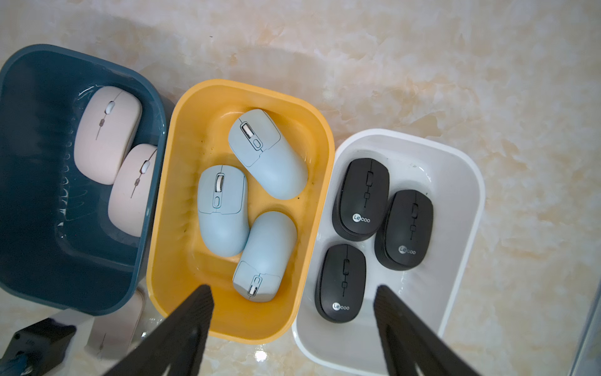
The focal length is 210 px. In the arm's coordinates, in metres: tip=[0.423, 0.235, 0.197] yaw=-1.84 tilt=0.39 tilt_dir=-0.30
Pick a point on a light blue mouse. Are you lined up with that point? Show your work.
Light blue mouse: at (222, 199)
Where the gripper would land: (294, 214)
Offset right in the picture ≈ -0.082 m
Offset up in the picture ≈ 0.022 m
Picture right, in the arm's axes = (cos(yaw), sin(yaw)) = (cos(-1.84), sin(-1.84)) = (-0.266, -0.964)
Picture up, in the arm's axes = (-sin(yaw), cos(yaw)) = (0.964, -0.266)
Move = offset right × picture right + offset up × picture up = -0.082 × (-0.266, -0.964) + 0.022 × (0.964, -0.266) = (0.043, 0.073) m
Goal = tip + move = (0.423, 0.235) + (0.043, 0.073) = (0.466, 0.308) m
Length of the move = √(0.043² + 0.073²) = 0.085 m
Lined up (within 0.02 m)? 0.085 ≥ 0.02, so no
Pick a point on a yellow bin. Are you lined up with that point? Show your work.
Yellow bin: at (184, 265)
Where the gripper would land: (294, 214)
Offset right in the picture ≈ -0.141 m
Offset up in the picture ≈ -0.063 m
Picture right, in the arm's axes = (cos(yaw), sin(yaw)) = (cos(-1.84), sin(-1.84)) = (-0.266, -0.964)
Picture up, in the arm's axes = (-sin(yaw), cos(yaw)) = (0.964, -0.266)
Move = offset right × picture right + offset up × picture up = -0.141 × (-0.266, -0.964) + (-0.063) × (0.964, -0.266) = (-0.023, 0.153) m
Goal = tip + move = (0.423, 0.235) + (-0.023, 0.153) = (0.400, 0.388) m
Length of the move = √((-0.023)² + 0.153²) = 0.155 m
Lined up (within 0.02 m)? 0.155 ≥ 0.02, so no
